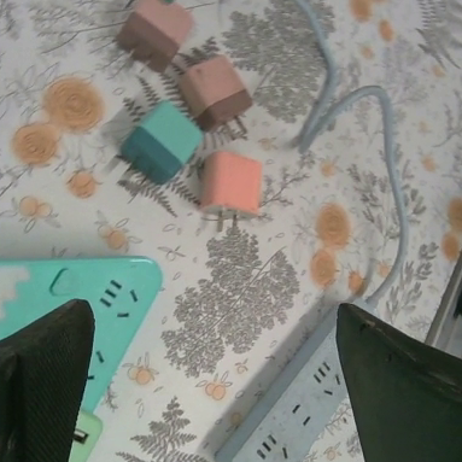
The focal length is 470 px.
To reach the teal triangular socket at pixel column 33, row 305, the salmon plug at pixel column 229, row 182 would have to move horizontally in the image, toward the left.
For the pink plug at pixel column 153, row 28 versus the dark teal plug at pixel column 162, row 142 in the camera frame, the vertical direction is up.
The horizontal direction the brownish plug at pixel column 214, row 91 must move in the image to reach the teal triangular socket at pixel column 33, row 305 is left.
